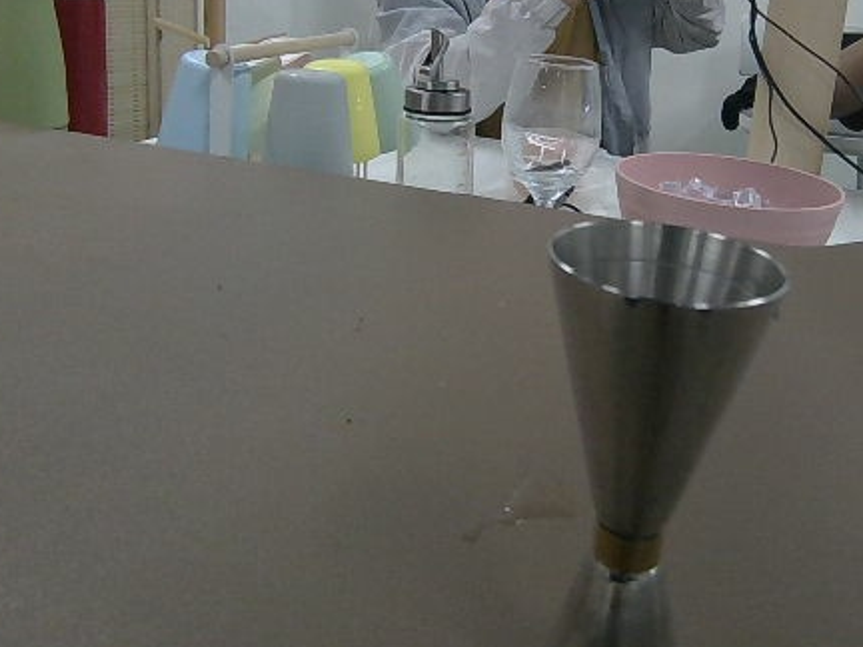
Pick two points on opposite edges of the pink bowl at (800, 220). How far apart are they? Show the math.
Actual size ≈ 17.8 cm
Edge pixels: (616, 176), (835, 215)
Apparent size = √((835 − 616)² + (215 − 176)²) = 222 px
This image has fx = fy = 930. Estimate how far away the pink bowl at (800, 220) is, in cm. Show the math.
Depth = focal length × actual size / apparent size = 930 × 17.8 / 222 = 74.6 cm
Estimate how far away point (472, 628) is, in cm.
24.3
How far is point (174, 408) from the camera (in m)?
0.337
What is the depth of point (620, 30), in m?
1.415
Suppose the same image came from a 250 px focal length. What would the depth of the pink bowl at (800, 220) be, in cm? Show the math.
Depth = focal length × actual size / apparent size = 250 × 17.8 / 222 = 20.0 cm
